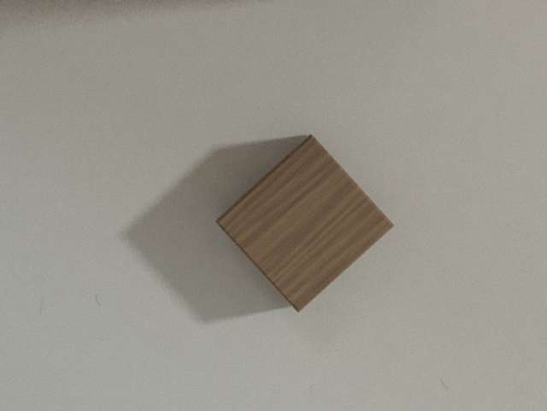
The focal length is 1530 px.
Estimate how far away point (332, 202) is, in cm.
52.7
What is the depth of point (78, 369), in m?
0.553
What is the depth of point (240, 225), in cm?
52.7
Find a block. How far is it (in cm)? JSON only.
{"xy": [304, 223], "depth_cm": 52.7}
